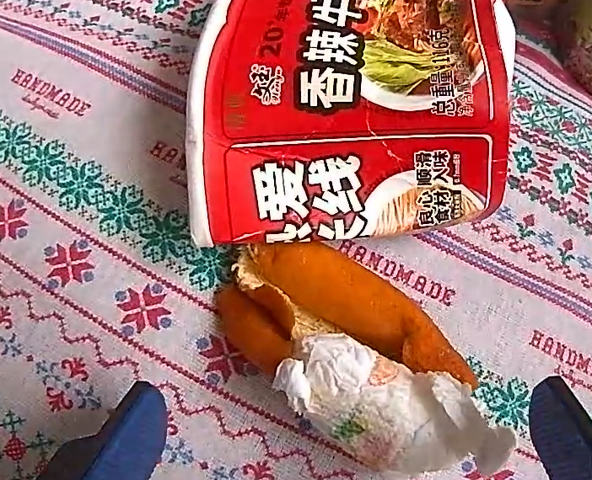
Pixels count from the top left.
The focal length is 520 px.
Question: please estimate depth for the point at (40, 354)
In inches, please. Answer in a sentence.
Answer: Judging by eye, the point at (40, 354) is 5.4 in from the camera.

Question: Find the crushed red noodle cup and give the pixel.
Answer: (351, 90)

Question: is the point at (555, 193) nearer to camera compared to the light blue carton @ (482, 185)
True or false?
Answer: I'd need a view that shows the light blue carton, and this one doesn't.

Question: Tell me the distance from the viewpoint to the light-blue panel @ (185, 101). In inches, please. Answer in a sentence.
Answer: I don't see a light-blue panel.

Question: The point at (299, 340) nearer to the lens than the point at (16, 226)? True or false?
Answer: True

